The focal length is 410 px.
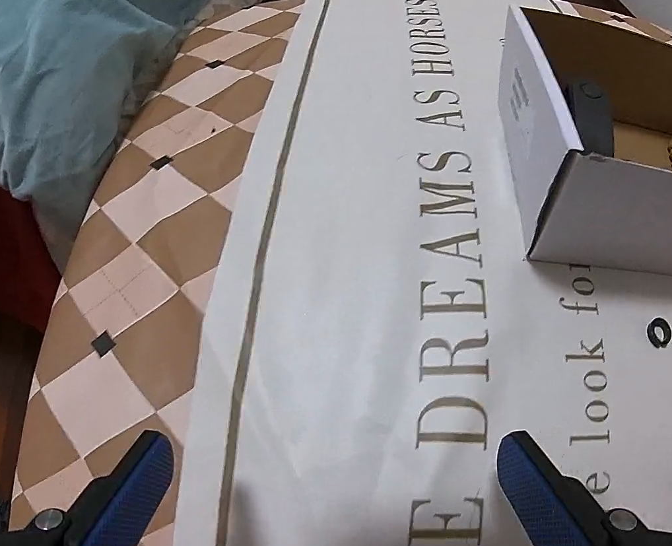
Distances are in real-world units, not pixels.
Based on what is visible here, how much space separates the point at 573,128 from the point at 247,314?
14.9cm

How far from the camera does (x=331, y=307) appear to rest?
0.171m

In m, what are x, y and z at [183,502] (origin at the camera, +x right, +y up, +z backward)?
(-0.063, -0.092, -0.137)

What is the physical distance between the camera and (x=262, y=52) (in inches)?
11.34

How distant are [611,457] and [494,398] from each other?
2.29 inches

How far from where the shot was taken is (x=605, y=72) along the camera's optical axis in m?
0.178

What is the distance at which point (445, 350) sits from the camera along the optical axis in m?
0.155

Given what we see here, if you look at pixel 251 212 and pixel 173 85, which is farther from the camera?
pixel 173 85

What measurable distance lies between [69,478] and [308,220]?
0.176 metres

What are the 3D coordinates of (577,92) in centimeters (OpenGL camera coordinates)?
(10.6, 8.3, -14.4)

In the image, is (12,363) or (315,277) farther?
(12,363)

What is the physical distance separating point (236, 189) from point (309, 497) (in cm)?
15.7

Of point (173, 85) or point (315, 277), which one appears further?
point (173, 85)

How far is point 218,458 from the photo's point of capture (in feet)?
0.475

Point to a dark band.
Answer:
(651, 335)

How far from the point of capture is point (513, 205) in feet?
0.602

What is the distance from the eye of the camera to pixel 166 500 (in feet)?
0.453

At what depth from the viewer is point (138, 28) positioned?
26.1cm
